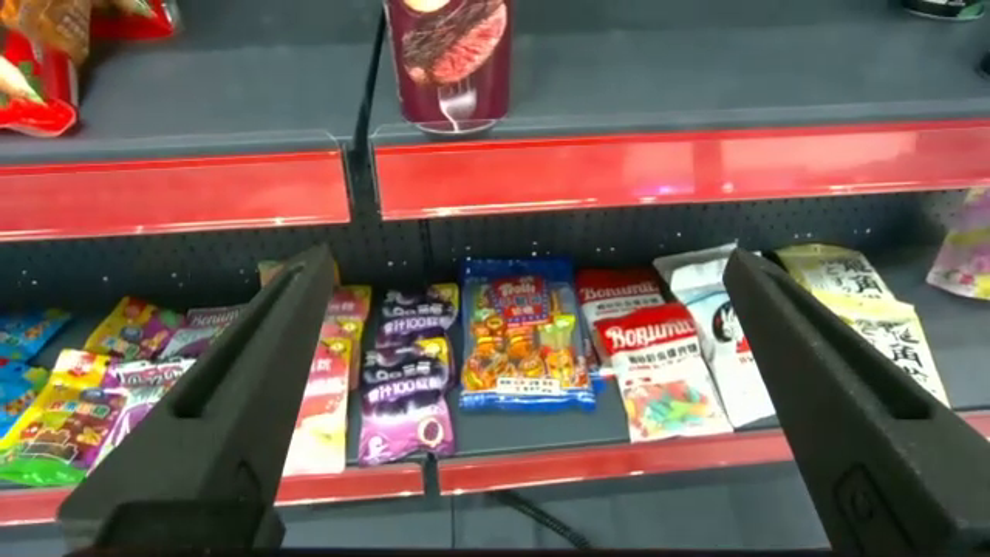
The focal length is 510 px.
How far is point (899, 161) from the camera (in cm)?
29.7
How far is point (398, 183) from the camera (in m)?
0.282
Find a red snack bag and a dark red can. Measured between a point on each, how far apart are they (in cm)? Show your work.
Red snack bag: at (135, 25), depth ≈ 38.6 cm
Dark red can: at (452, 33), depth ≈ 24.2 cm
Gap across the image ≈ 26.6 cm
Depth gap = 38.6 - 24.2 = 14.4 cm
Distance = √(gap across the image² + depth gap²) = √(26.6² + 14.4²) = 30.2 cm
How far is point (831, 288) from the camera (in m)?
0.735
